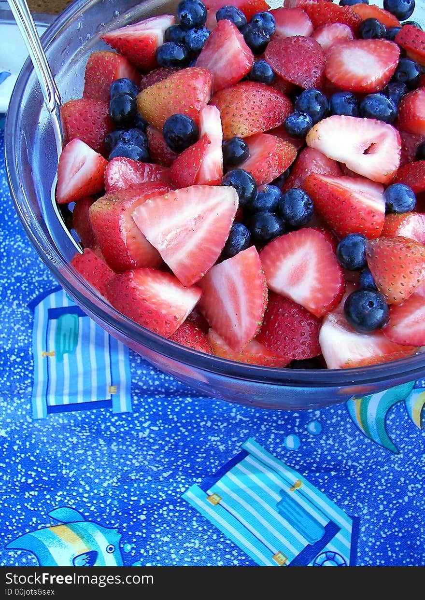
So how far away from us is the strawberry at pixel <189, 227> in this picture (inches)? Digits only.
11.0

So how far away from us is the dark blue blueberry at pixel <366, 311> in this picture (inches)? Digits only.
10.5

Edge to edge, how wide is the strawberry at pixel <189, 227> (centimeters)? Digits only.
2.9

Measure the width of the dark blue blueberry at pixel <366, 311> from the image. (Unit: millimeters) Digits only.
15

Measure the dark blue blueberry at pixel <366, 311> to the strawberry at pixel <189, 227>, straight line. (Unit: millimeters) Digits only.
65

